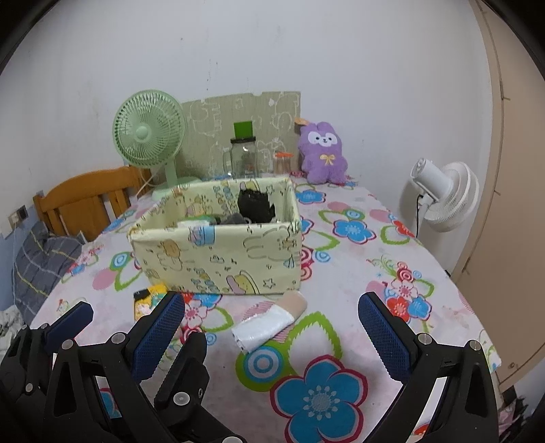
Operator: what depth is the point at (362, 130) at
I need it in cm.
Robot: approx. 62.9 cm
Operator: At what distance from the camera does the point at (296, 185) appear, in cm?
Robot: approx. 57.3 cm
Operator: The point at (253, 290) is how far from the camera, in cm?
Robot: approx. 23.5 cm
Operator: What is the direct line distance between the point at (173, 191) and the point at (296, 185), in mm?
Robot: approx. 355 mm
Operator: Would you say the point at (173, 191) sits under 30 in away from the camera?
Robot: yes
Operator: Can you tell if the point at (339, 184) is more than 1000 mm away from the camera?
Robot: no
